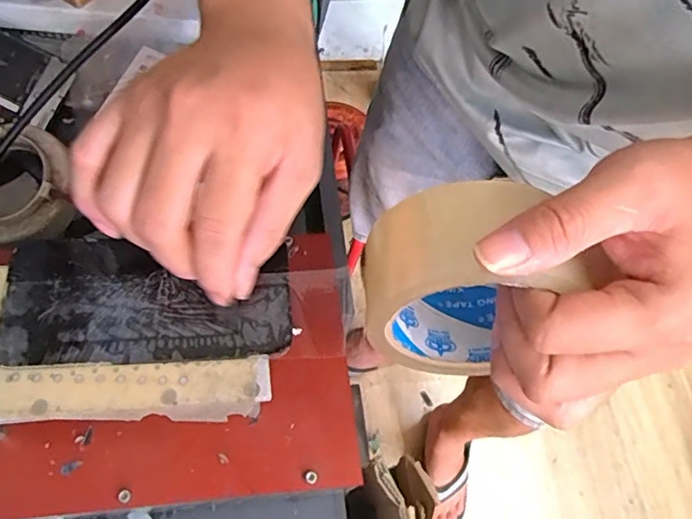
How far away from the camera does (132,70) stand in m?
0.434

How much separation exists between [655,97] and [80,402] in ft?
1.103

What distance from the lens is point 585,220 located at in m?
0.207

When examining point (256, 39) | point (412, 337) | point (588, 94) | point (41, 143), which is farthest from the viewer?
point (41, 143)

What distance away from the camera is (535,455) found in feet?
3.919

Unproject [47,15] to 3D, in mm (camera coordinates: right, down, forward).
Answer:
(-245, -201, 437)

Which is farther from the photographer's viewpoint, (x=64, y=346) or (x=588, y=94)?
(x=588, y=94)

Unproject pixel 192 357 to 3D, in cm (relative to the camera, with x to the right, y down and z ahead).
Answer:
(-7.7, 4.9, 27.2)

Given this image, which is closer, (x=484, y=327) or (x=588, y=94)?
(x=484, y=327)

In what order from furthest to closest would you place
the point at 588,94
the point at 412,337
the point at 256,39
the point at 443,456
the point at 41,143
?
1. the point at 443,456
2. the point at 41,143
3. the point at 588,94
4. the point at 412,337
5. the point at 256,39

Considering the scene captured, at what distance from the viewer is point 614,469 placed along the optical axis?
3.909ft

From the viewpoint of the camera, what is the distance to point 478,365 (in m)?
0.288

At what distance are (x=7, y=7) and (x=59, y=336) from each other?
0.321 m

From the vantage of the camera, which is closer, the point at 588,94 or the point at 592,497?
the point at 588,94

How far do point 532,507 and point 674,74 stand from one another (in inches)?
41.98

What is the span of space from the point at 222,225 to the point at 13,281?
0.127m

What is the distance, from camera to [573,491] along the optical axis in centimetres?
116.9

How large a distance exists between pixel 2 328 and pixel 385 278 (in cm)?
19.1

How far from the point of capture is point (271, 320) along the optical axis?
0.285m

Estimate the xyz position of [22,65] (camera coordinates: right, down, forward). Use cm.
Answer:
(-26.1, -15.7, 42.9)

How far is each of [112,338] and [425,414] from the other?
1014 millimetres

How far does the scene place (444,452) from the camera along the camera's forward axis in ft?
3.545

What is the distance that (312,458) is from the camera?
0.310 meters
